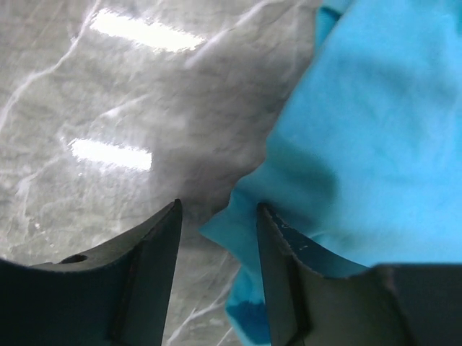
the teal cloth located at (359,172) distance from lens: 13.3 centimeters.
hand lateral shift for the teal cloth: 6.7 centimeters to the right.
